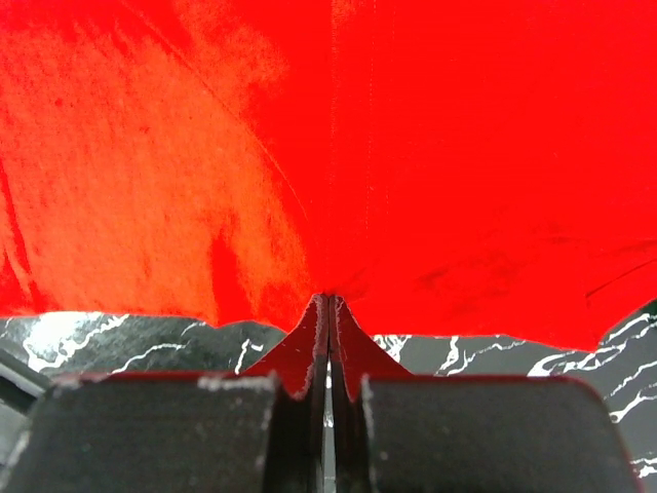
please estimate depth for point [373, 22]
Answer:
That's 149 mm.
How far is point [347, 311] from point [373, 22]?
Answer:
Roughly 107 mm in a straight line.
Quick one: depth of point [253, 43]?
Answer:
Around 153 mm.
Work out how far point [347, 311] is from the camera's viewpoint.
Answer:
Roughly 125 mm.
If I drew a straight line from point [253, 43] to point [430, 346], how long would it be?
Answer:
Estimated: 175 mm.
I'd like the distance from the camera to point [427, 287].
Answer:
That's 185 mm.
